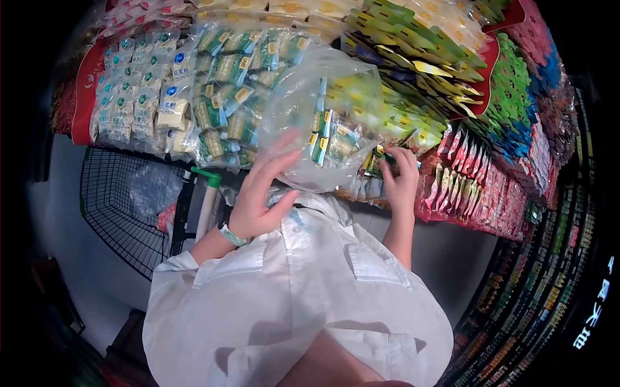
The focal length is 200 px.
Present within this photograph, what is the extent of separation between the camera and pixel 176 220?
766mm

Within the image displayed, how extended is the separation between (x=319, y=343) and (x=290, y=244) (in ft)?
0.51

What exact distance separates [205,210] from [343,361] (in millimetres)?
433

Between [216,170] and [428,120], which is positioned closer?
[428,120]

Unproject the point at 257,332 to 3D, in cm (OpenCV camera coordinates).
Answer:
(-5.5, 11.9, 15.1)

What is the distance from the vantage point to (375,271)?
24.5cm

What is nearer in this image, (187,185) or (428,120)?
(428,120)

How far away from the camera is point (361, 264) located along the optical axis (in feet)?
0.81

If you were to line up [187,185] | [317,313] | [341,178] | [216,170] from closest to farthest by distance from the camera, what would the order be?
[317,313]
[341,178]
[216,170]
[187,185]

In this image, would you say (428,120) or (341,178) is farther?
(428,120)

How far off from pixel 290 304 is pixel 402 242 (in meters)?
0.30

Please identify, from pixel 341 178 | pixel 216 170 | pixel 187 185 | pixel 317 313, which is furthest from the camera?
pixel 187 185

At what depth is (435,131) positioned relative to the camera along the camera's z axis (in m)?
0.38

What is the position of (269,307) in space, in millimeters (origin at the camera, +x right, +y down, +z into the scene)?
(-45, 100, 172)

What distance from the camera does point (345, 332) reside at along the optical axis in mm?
156

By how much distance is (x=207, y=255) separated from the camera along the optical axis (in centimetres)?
29.5

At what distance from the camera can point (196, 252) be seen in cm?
30.2

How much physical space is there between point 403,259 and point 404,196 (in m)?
0.14

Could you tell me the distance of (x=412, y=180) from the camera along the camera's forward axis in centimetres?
35.1

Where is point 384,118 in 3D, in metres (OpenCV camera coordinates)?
(0.133, -0.169, 0.345)

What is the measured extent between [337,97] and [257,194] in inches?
9.35

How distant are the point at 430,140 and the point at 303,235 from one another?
361 mm

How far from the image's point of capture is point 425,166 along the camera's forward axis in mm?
432
